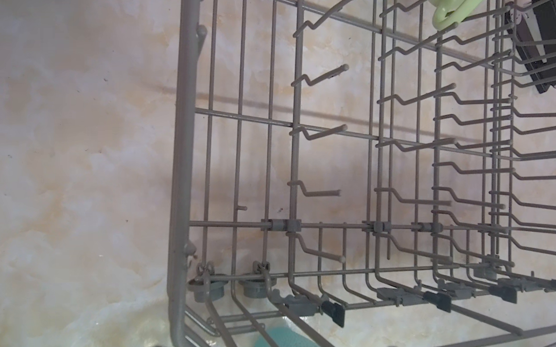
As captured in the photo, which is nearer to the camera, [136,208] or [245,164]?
[136,208]

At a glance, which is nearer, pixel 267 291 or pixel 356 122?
pixel 267 291

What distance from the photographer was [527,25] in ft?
1.580

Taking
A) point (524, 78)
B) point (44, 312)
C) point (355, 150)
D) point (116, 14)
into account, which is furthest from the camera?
point (524, 78)

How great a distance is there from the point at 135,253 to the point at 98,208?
4.7cm

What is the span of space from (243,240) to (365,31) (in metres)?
0.266

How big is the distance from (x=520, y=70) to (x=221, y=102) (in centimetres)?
50.3

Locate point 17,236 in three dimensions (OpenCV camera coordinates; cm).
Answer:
(-19.9, 4.6, 22.3)

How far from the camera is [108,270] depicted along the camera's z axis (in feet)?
0.807

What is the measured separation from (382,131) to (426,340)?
26.7 cm

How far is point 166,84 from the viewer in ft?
0.899

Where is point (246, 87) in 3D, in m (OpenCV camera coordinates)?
(-0.032, -0.078, 0.300)

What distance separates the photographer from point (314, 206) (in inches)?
12.80

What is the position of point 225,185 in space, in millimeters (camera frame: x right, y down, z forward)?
(-51, 11, 288)

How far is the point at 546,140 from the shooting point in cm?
52.6

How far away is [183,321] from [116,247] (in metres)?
0.160

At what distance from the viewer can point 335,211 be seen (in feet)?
1.102

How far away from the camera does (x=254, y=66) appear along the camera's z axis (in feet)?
1.000

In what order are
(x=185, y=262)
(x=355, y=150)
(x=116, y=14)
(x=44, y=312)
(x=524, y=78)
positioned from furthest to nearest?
(x=524, y=78) > (x=355, y=150) > (x=116, y=14) > (x=44, y=312) > (x=185, y=262)

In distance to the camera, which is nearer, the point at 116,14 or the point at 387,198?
the point at 116,14

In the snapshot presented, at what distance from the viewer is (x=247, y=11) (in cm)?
30.7

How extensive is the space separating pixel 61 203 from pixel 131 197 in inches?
1.99

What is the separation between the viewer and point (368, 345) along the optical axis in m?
0.349
